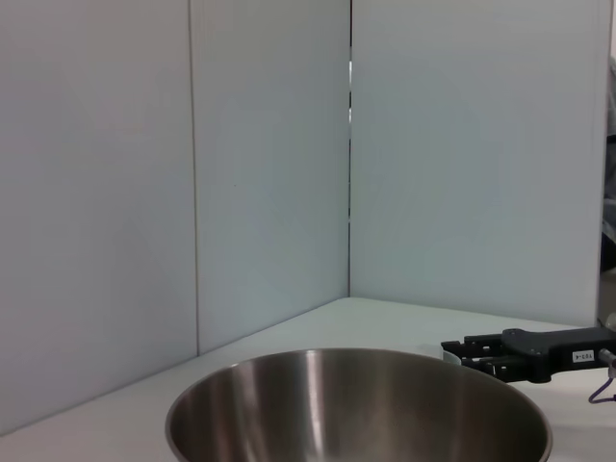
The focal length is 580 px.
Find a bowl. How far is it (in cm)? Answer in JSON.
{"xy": [358, 408], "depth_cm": 44.0}
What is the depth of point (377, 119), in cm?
99.7
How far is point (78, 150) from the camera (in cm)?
55.7
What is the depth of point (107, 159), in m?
0.585
